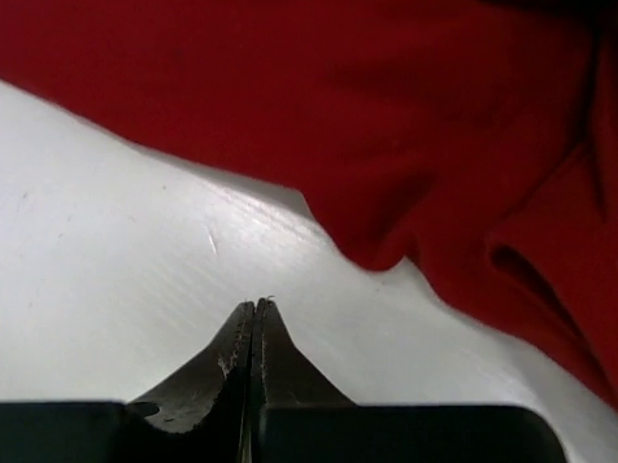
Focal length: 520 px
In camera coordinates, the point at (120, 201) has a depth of 0.23 m.
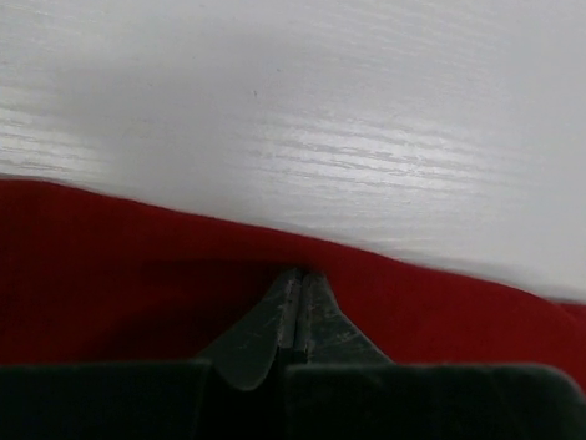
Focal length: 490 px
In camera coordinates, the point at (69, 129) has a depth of 0.13 m.
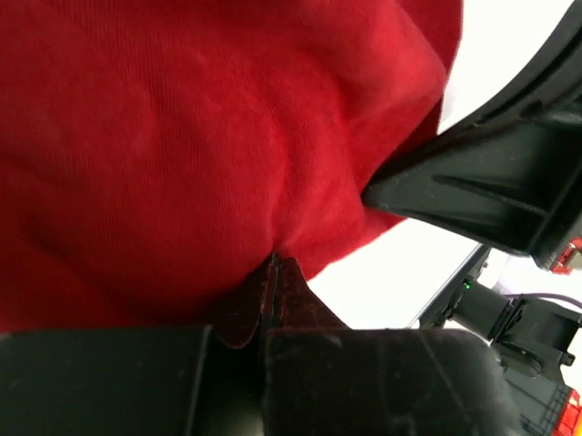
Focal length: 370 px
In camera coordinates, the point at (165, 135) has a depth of 0.09 m.
